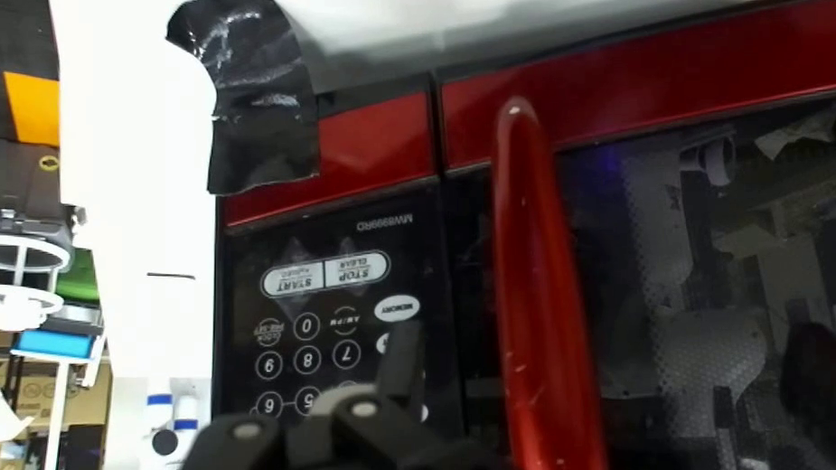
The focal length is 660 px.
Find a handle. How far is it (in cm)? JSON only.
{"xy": [534, 298], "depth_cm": 20.5}
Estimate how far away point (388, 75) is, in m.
0.312
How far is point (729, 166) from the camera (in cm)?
23.3
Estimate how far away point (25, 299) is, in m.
2.477
